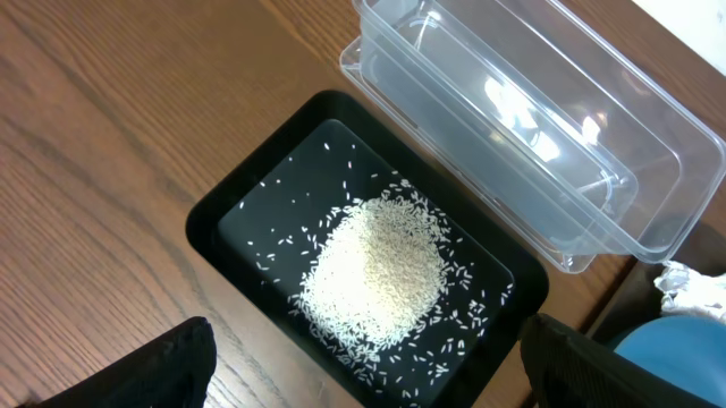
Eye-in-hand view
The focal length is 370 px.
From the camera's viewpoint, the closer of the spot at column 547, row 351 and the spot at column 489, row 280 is the spot at column 547, row 351.
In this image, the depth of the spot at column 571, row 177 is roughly 385 mm.
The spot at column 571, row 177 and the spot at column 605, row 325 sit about 151 mm from each other.
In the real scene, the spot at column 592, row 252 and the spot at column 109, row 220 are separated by 424 mm, point to point.
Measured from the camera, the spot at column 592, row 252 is 314 mm away.
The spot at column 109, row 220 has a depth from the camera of 325 mm.
